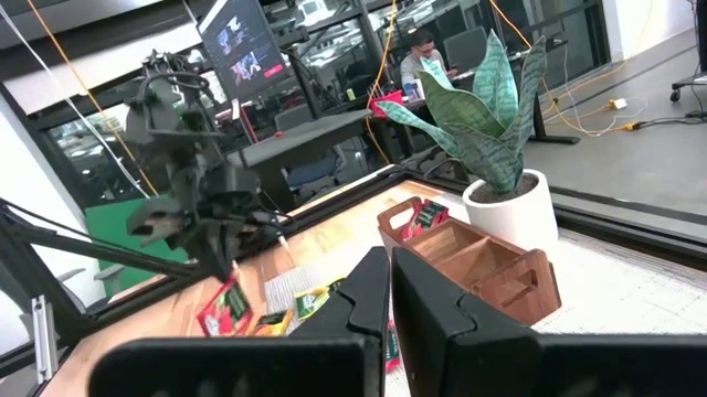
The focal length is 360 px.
Compare the depth of point x=409, y=21 and point x=440, y=108; which is closer to the camera?
(a) point x=440, y=108
(b) point x=409, y=21
a
Could you estimate how far point x=552, y=191 is from the camera?
(a) 240.4 centimeters
(b) 435.6 centimeters
(c) 789.2 centimeters
(d) 1429.9 centimeters
a
Of point x=64, y=174 and point x=197, y=302, which sits deeper in the scene?
(a) point x=64, y=174
(b) point x=197, y=302
a
How far back from the lens is point x=129, y=254?
(a) 33.4 centimeters
(b) 67.9 centimeters
(c) 47.6 centimeters
b
For this image, determine the depth of point x=442, y=237.
(a) 80.8 centimeters
(b) 44.1 centimeters
b
Let me check the distance from point x=442, y=237 to point x=440, y=108.
(a) 23.7 centimeters
(b) 16.2 centimeters
(c) 34.8 centimeters
(d) 50.9 centimeters
b
